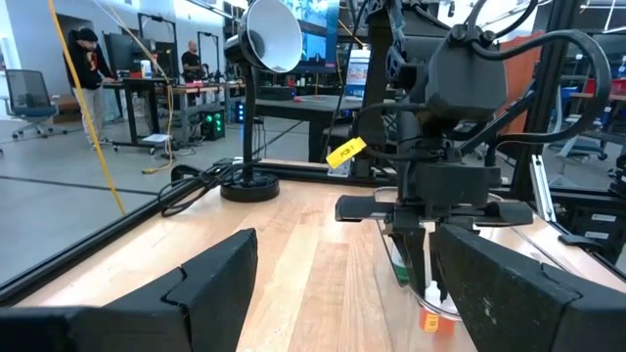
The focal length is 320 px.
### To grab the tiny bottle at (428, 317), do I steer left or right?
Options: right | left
right

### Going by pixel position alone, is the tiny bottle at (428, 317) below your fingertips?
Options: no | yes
yes

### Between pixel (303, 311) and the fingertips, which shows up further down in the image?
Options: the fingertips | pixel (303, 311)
pixel (303, 311)

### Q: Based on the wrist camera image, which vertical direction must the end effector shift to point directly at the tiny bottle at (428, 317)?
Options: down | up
down

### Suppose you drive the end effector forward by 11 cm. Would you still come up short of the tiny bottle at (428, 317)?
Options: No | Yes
Yes

